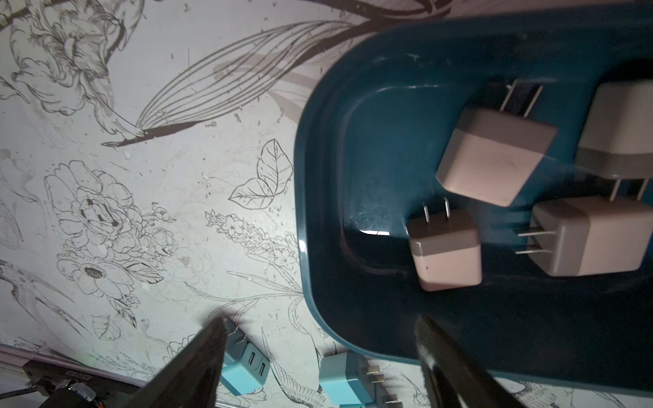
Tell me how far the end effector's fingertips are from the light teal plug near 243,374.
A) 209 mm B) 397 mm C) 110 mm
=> A
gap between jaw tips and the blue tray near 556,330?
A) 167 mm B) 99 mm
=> A
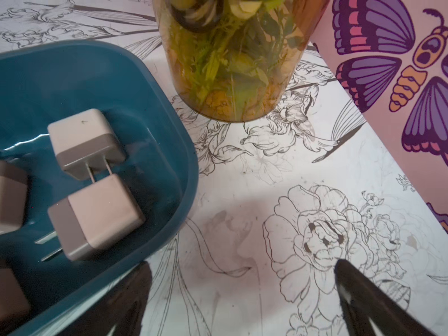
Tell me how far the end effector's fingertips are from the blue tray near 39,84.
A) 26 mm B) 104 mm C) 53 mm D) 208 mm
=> D
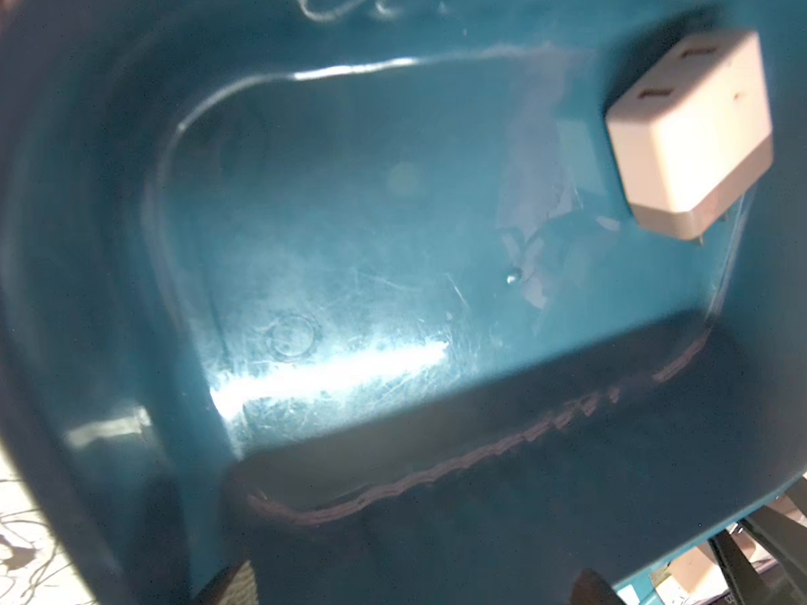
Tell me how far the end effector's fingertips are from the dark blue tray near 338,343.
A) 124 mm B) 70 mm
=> B
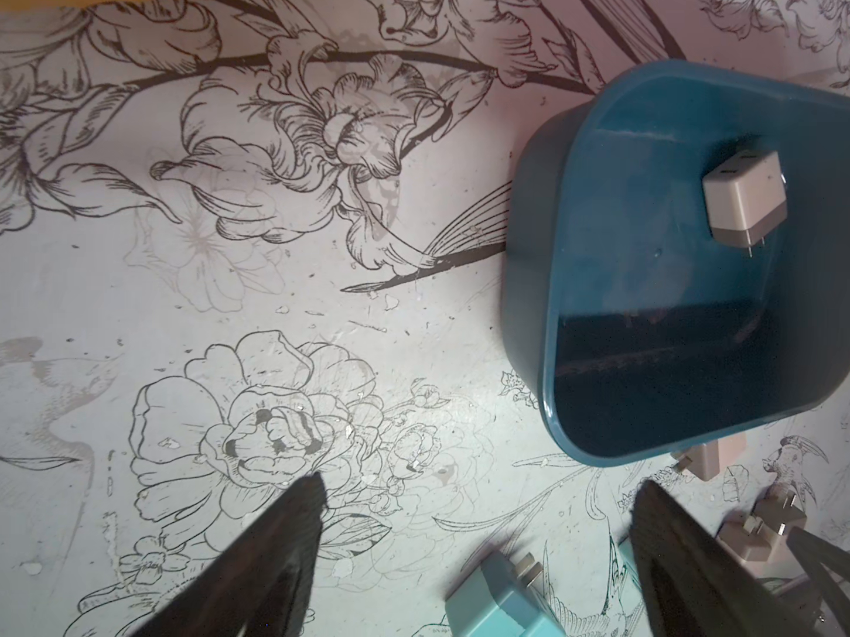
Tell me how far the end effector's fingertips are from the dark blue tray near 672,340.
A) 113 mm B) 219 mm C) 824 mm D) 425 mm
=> B
